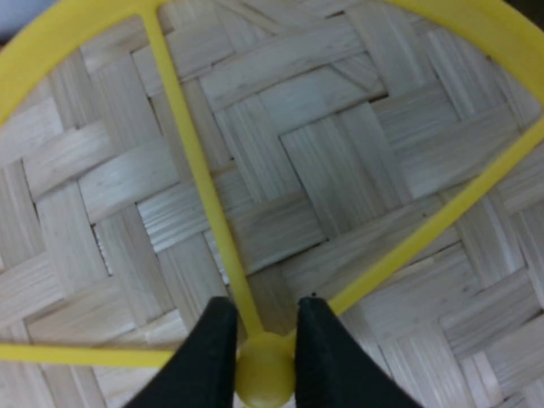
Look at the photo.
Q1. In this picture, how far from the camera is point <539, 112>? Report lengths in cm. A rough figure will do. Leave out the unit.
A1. 13

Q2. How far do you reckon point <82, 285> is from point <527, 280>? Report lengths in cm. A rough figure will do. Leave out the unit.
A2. 11

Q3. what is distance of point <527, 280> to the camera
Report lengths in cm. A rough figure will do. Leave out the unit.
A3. 12

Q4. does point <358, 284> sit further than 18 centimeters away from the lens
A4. no

